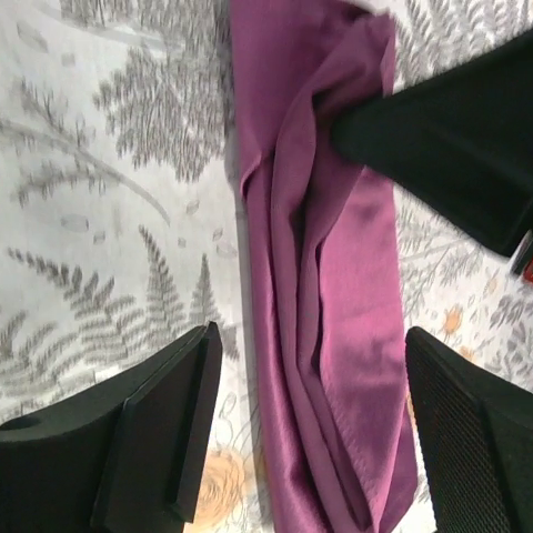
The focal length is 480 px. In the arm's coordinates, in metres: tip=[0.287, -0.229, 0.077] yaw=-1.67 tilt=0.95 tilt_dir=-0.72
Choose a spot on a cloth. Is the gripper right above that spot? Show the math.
Cloth: at (312, 47)
Spot straight below the gripper: (210, 297)
Offset right in the picture ≈ 0.039 m
Offset up in the picture ≈ 0.103 m
Picture right, in the arm's axes = (cos(yaw), sin(yaw)) = (cos(-1.67), sin(-1.67)) = (-0.099, -0.995)
Picture up, in the arm's axes = (-sin(yaw), cos(yaw)) = (0.995, -0.099)
Move = offset right × picture right + offset up × picture up = 0.039 × (-0.099, -0.995) + 0.103 × (0.995, -0.099) = (0.099, -0.049) m
New position = tip + move = (0.287, -0.229) + (0.099, -0.049) = (0.386, -0.278) m
Length of the move = √(0.099² + (-0.049)²) = 0.110 m
Lined up (within 0.02 m)? 0.110 ≥ 0.02, so no
